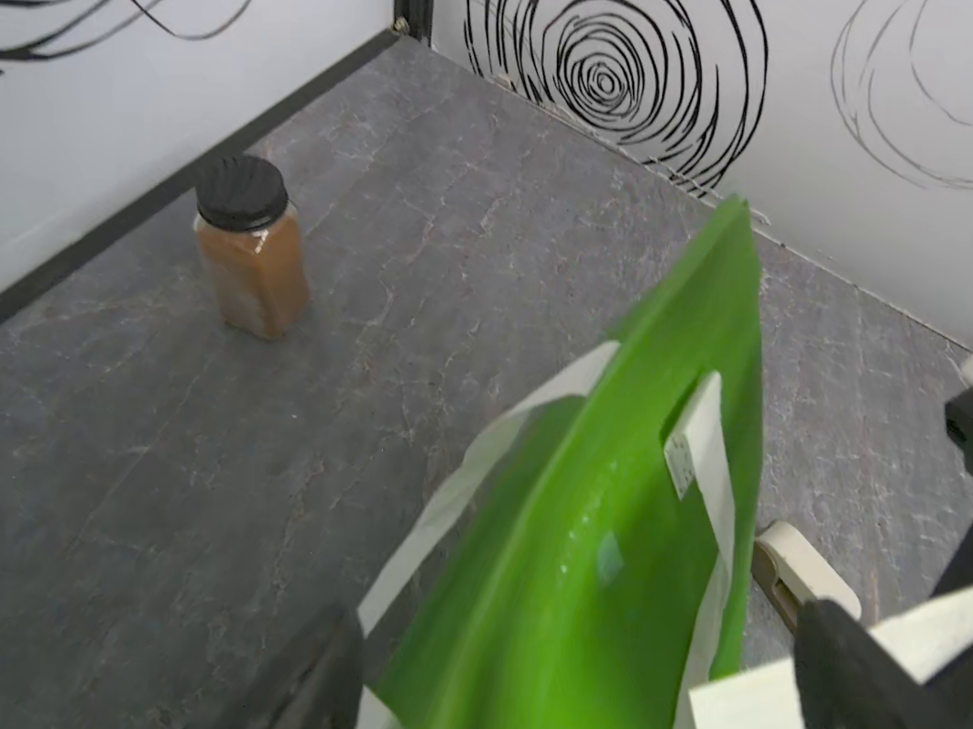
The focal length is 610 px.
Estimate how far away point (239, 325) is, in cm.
38.7
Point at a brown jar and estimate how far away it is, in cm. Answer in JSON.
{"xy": [250, 235], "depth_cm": 33.1}
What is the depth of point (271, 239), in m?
0.340
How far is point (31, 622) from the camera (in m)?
0.285
